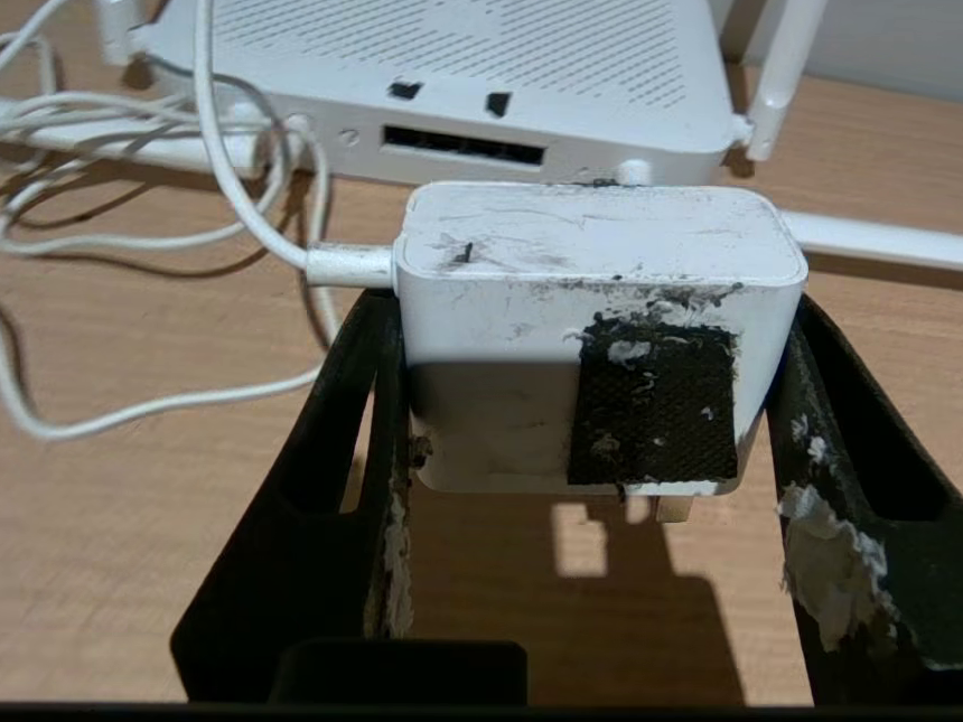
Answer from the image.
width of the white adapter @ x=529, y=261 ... 5 centimetres
